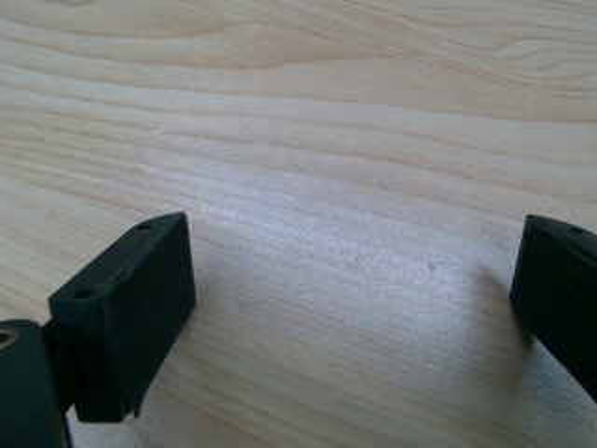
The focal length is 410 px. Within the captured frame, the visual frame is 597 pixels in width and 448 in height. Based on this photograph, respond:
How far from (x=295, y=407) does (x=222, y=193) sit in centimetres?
6.0

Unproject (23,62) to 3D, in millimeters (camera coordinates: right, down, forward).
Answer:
(-94, -56, 144)

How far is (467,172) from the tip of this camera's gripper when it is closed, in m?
0.041

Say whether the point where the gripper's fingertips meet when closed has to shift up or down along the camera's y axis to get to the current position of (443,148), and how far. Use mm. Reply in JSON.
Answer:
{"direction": "up", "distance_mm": 29}

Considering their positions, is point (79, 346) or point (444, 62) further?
point (444, 62)

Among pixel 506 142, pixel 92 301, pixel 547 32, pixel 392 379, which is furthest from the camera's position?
pixel 547 32

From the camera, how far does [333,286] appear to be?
0.102m

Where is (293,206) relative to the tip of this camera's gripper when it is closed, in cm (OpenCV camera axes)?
(-1.6, -1.1, 0.2)

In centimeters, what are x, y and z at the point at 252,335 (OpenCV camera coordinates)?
(-1.1, 2.7, 9.8)

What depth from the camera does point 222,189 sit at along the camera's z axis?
0.117 metres

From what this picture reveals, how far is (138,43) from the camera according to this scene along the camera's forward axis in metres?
0.146

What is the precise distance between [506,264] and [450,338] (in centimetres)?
2.6

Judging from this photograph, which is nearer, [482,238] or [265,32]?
[482,238]

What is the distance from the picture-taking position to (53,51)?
14.6cm

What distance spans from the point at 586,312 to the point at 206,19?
14.9 cm

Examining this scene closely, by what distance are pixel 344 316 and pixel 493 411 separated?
3.9 cm

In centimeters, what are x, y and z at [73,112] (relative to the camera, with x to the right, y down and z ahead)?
(-7.1, -3.5, 13.2)

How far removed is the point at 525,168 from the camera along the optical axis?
0.380ft

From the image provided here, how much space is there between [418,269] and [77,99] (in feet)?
0.391

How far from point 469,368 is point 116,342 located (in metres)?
0.075

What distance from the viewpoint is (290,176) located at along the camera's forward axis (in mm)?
118

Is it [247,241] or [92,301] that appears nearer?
[92,301]

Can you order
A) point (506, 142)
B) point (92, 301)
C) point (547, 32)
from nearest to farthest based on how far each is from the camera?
point (92, 301) → point (506, 142) → point (547, 32)

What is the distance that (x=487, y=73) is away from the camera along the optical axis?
0.134 meters

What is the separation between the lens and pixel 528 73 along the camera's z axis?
0.437ft

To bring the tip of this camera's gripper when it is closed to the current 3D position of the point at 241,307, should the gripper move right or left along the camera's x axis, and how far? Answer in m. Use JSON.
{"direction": "left", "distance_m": 0.029}

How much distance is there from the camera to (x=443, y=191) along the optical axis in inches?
4.46
